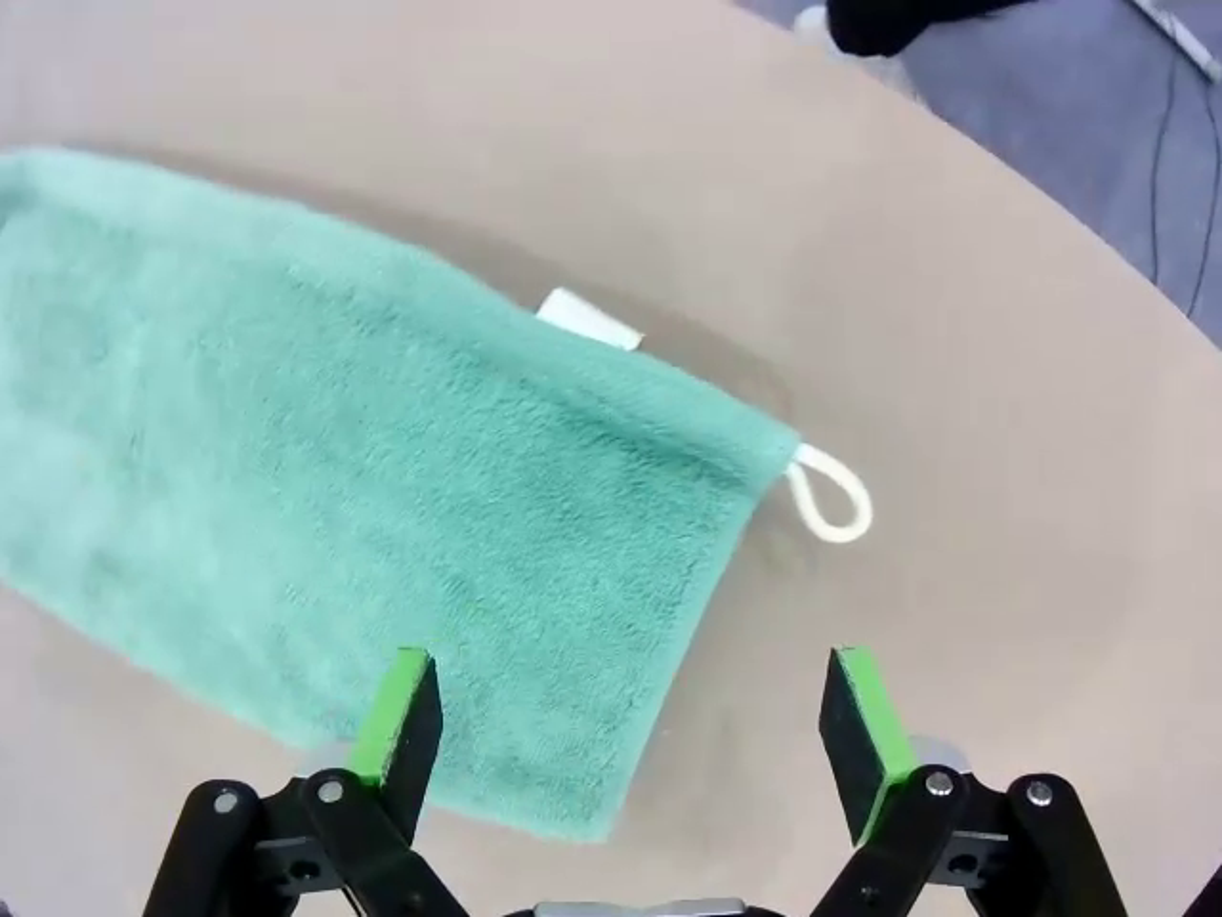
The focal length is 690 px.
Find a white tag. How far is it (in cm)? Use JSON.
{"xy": [589, 319], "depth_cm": 20.9}
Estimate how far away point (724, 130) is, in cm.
20.0
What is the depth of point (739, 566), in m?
0.224
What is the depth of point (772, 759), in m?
0.238
